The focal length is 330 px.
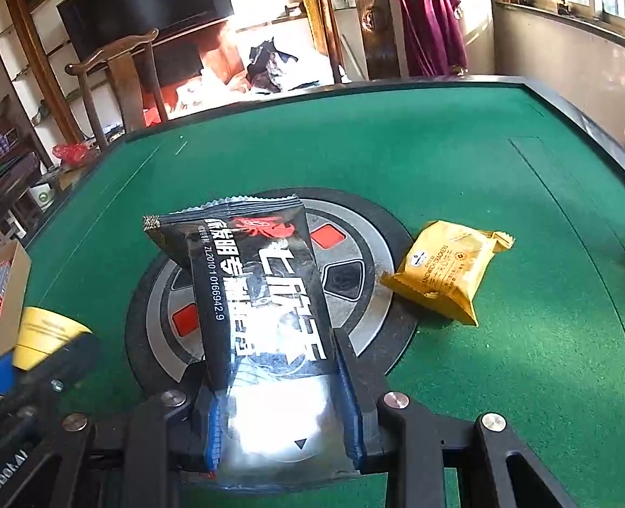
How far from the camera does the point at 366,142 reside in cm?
37.0

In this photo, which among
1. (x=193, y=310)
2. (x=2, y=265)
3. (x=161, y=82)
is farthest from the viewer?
(x=161, y=82)

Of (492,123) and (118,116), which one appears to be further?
(118,116)

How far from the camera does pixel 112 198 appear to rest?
41.1cm

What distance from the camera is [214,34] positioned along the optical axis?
69.03 inches

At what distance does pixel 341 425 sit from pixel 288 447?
1.8 cm

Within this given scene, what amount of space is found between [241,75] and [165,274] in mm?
1976

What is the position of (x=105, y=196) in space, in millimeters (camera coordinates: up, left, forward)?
(88, 309, 423)

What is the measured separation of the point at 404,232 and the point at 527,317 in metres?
0.12

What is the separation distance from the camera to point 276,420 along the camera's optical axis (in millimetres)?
90

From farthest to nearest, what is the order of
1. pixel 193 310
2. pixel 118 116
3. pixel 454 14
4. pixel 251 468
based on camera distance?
pixel 118 116 → pixel 454 14 → pixel 193 310 → pixel 251 468

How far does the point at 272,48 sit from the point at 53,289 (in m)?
1.66

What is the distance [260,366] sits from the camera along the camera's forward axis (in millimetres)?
97

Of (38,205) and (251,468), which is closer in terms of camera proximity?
(251,468)

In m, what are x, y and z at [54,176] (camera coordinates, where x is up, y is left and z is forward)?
(0.431, 1.413, 1.383)

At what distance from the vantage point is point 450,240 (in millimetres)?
202

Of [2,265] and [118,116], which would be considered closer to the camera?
[2,265]

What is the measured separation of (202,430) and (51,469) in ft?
0.13

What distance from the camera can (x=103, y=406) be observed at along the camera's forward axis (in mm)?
181

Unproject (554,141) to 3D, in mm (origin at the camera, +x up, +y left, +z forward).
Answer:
(137, -307, 315)

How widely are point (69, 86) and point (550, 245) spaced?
3069 mm

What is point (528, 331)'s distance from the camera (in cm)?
17.1

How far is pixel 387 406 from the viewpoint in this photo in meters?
0.08
